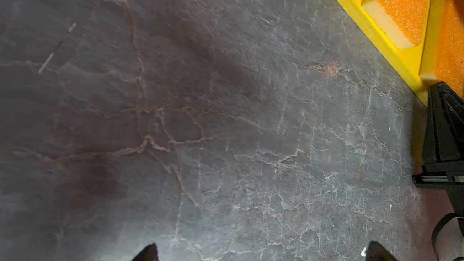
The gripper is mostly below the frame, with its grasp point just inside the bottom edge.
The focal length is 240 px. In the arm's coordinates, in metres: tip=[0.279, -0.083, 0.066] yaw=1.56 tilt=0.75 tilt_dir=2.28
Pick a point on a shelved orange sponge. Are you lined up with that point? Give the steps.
Shelved orange sponge: pixel (446, 46)
Spot straight below the gripper: (203, 212)
Error right in the image ≈ 0.270 m
Error up in the image ≈ 0.127 m
Image right, in the arm's axes = (cos(yaw), sin(yaw)) = (cos(1.56), sin(1.56)) = (0.011, 1.000)
Image up, in the arm's axes = (-sin(yaw), cos(yaw)) = (-1.000, 0.011)
Move = error right × image right + error up × image up = 0.270 × (0.011, 1.000) + 0.127 × (-1.000, 0.011) = (-0.124, 0.271) m
New position = tip + move = (0.279, -0.083) + (-0.124, 0.271) = (0.155, 0.188) m
Length of the move = √((-0.124)² + 0.271²) = 0.298 m
Lined up (within 0.02 m)? 0.298 ≥ 0.02, so no
